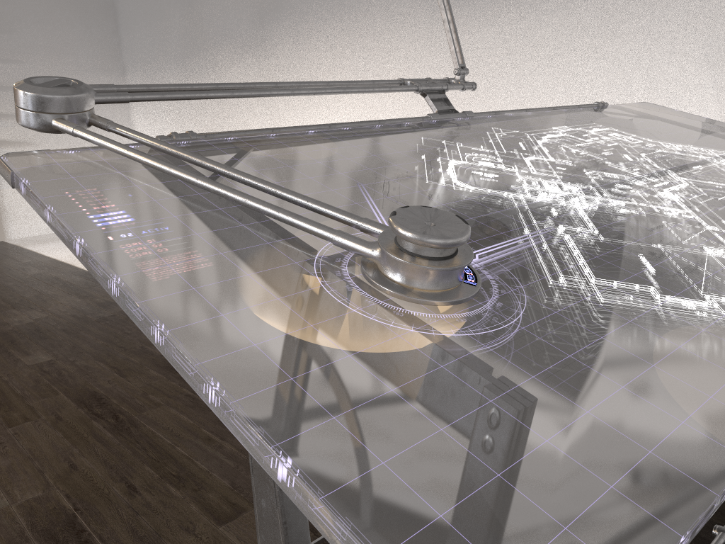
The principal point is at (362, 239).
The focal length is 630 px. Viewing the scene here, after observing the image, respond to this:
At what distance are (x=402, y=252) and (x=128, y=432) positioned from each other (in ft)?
5.45

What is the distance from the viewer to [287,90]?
4.22ft

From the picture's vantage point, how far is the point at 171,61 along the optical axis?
6.36 meters

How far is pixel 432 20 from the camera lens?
3.80 metres

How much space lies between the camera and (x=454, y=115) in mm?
1551

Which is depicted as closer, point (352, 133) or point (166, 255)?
point (166, 255)

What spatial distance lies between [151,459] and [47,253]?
14.3ft

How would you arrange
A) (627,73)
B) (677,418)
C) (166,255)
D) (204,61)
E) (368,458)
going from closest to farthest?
(368,458) → (677,418) → (166,255) → (627,73) → (204,61)

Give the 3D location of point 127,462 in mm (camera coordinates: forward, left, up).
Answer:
(1825, 685, -649)

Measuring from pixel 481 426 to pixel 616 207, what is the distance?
0.69 m

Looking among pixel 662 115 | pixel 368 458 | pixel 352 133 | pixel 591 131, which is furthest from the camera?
pixel 662 115

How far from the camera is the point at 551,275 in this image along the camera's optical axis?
78 centimetres

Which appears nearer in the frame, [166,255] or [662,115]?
[166,255]

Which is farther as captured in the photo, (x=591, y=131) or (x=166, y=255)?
(x=591, y=131)

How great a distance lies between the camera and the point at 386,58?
13.6 ft

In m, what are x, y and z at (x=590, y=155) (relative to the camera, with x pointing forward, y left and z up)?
(1.38, -0.50, 0.18)

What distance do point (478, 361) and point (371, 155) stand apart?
0.63 metres

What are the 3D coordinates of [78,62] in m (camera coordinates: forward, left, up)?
(6.95, 3.14, 1.96)

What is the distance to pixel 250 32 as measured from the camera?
5236 mm

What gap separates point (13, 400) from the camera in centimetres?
234

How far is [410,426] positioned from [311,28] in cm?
452

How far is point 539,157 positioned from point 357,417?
0.94 metres

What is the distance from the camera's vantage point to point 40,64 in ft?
22.0
